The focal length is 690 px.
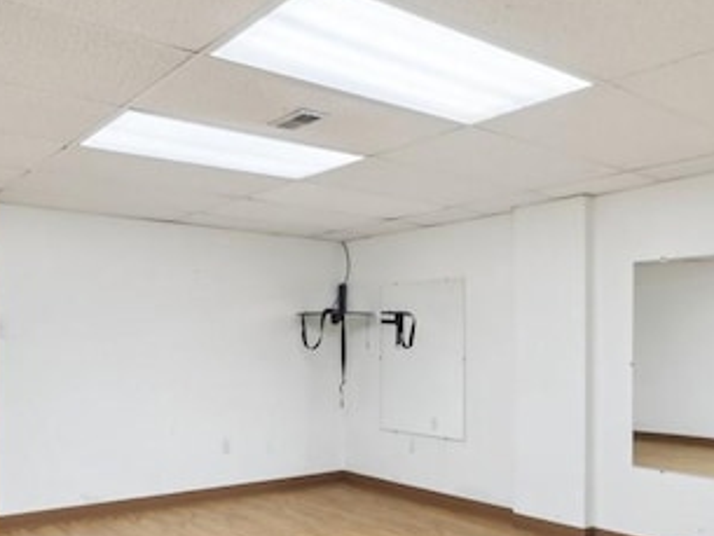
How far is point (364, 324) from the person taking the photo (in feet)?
22.0

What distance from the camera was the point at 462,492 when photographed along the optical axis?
5.54 m

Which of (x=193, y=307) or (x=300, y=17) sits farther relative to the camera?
(x=193, y=307)

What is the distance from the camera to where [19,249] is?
200 inches

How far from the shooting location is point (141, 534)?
15.6 feet

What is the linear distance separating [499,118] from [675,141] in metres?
1.01

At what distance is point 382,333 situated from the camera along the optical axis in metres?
6.50

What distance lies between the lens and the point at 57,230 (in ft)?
17.3

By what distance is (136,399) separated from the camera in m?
5.49

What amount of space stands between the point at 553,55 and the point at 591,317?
8.61 ft

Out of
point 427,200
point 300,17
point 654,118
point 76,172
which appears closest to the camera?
point 300,17

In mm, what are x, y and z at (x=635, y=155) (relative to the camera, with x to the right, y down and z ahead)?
(1489, -581, 3853)

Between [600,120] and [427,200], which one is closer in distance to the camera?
[600,120]

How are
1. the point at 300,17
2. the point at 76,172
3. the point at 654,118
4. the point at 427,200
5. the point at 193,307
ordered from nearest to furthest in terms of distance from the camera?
1. the point at 300,17
2. the point at 654,118
3. the point at 76,172
4. the point at 427,200
5. the point at 193,307

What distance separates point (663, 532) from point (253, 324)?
12.1ft

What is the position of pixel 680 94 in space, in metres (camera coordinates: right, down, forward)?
(1.31, -0.69, 2.95)

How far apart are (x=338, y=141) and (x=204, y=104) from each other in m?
0.77

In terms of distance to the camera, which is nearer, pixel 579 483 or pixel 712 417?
pixel 579 483

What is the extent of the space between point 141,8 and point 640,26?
1.56 metres

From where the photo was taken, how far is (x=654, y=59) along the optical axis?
2.60m

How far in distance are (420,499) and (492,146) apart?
11.2ft

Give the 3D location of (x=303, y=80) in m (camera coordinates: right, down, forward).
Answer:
(-0.21, -0.70, 2.77)

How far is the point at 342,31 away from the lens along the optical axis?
2437 millimetres
